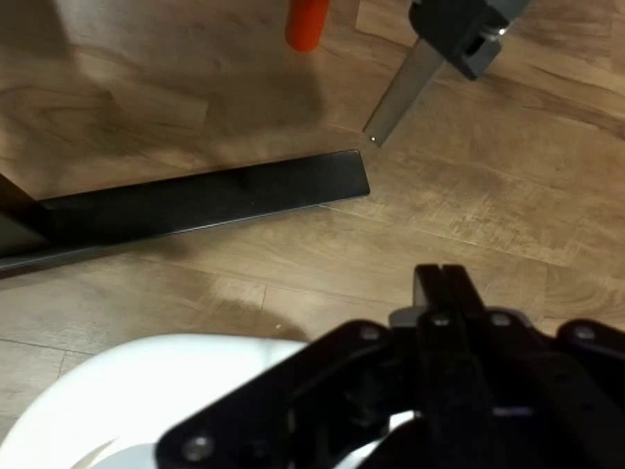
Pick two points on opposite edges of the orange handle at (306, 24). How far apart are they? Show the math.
Real size ≈ 6.2 cm
Opposite edges: (286, 20), (324, 28)
Size in pixels = √((324 - 286)² + (28 - 20)²) = 39 px
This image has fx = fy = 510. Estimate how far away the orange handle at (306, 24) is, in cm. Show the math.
Depth = focal length × real size / size in pixels = 510 × 6.2 / 39 = 81.1 cm
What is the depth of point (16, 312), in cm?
71.5
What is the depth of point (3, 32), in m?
0.78
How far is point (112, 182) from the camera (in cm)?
77.5
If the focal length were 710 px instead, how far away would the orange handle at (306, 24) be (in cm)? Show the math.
Depth = focal length × real size / size in pixels = 710 × 6.2 / 39 = 112.9 cm
